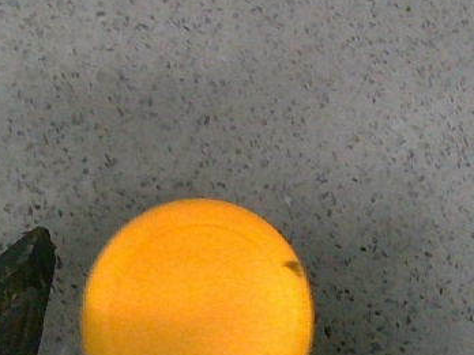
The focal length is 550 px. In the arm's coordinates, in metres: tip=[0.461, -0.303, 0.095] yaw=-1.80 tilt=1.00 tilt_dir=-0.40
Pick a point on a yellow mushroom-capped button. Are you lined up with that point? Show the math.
Yellow mushroom-capped button: at (198, 320)
Going straight down, the gripper lands at: (270, 236)
Error right in the image ≈ -0.015 m
Error up in the image ≈ -0.016 m
Image right, in the arm's axes = (cos(yaw), sin(yaw)) = (cos(-1.80), sin(-1.80)) = (-0.227, -0.974)
Image up, in the arm's axes = (-sin(yaw), cos(yaw)) = (0.974, -0.227)
Move = error right × image right + error up × image up = -0.015 × (-0.227, -0.974) + (-0.016) × (0.974, -0.227) = (-0.012, 0.018) m
Goal = tip + move = (0.461, -0.303) + (-0.012, 0.018) = (0.449, -0.285) m
Length of the move = √((-0.012)² + 0.018²) = 0.022 m
Lined up (within 0.02 m)? 0.022 ≥ 0.02, so no
